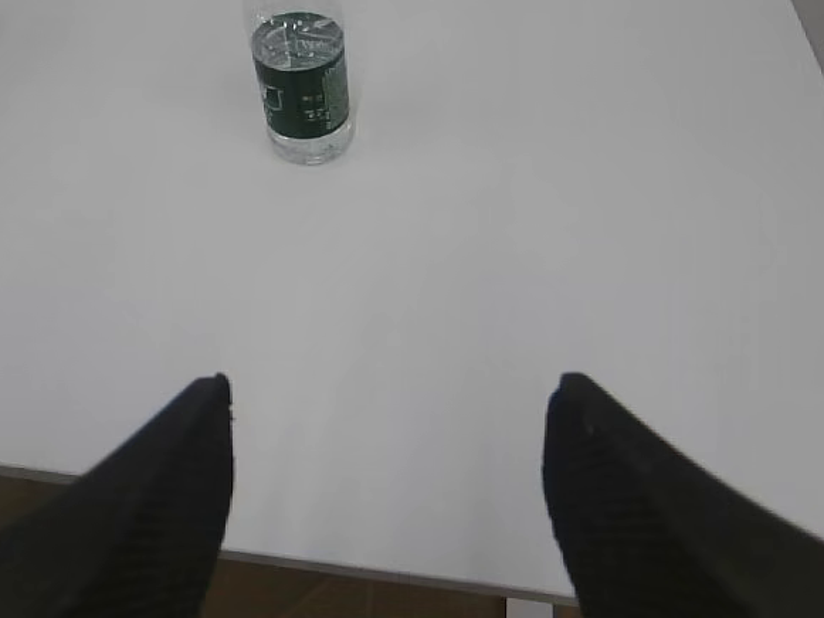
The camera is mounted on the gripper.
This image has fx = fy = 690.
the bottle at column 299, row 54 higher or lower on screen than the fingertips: higher
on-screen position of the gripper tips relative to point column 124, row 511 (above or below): above
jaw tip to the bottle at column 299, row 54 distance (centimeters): 31
